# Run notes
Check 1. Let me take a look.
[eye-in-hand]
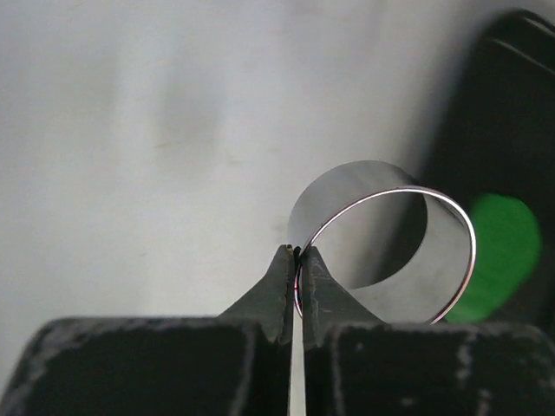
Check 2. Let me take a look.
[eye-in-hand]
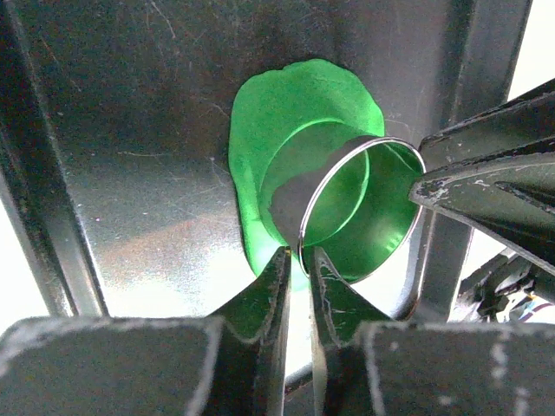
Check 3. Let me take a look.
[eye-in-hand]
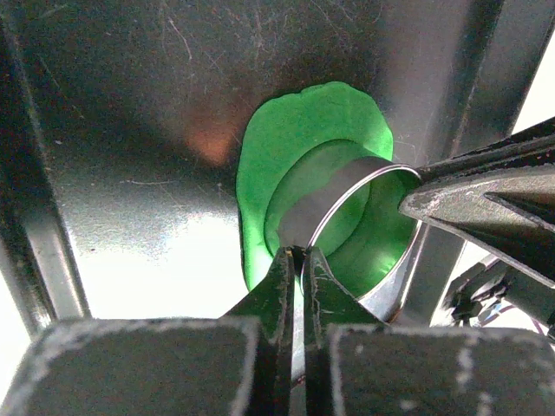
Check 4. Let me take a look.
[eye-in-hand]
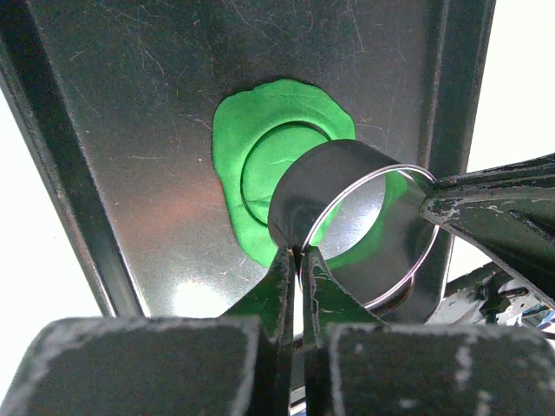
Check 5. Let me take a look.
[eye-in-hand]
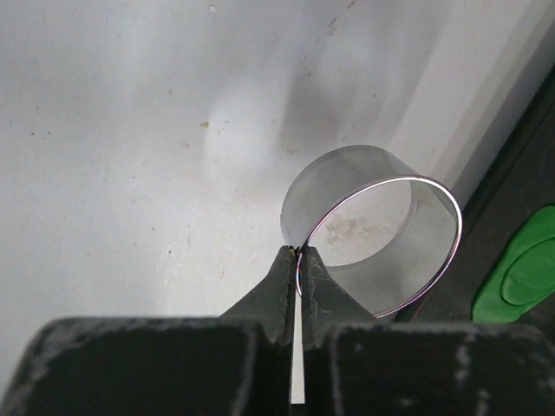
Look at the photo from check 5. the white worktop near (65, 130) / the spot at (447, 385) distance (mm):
184
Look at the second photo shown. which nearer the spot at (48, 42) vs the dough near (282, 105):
spot at (48, 42)
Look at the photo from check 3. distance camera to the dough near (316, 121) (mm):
143
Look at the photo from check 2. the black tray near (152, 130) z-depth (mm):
137
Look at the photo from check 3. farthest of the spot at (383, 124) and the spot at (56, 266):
spot at (383, 124)
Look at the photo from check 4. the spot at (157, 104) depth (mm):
184
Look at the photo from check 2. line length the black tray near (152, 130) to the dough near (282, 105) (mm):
53
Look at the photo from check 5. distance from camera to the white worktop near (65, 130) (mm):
171
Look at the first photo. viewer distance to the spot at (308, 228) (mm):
136
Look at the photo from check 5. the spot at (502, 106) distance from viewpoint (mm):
208
